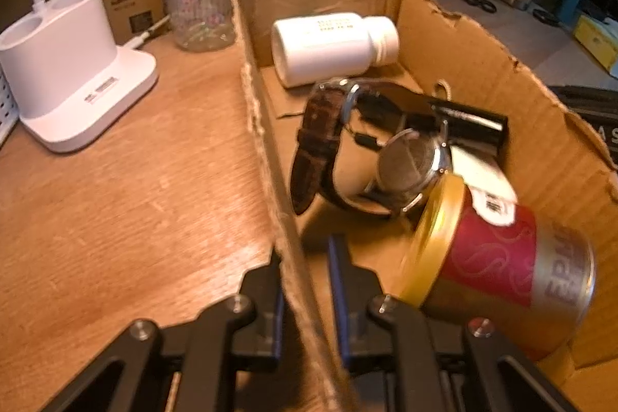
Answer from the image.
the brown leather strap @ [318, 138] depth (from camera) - 0.107 metres
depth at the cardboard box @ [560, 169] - 0.107 metres
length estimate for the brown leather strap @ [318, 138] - 0.046 metres
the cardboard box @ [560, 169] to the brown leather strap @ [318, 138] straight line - 0.111 metres
